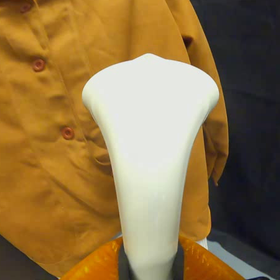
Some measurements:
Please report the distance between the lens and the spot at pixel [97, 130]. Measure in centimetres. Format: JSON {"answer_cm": 23.7}
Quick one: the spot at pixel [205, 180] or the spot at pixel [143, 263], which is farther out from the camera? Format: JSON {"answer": "spot at pixel [205, 180]"}
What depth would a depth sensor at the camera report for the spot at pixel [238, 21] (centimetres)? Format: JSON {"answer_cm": 49.4}
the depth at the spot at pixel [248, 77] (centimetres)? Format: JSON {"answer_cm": 55.5}
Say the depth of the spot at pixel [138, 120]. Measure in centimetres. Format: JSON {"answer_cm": 11.2}
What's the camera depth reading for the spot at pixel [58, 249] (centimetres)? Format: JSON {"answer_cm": 25.7}
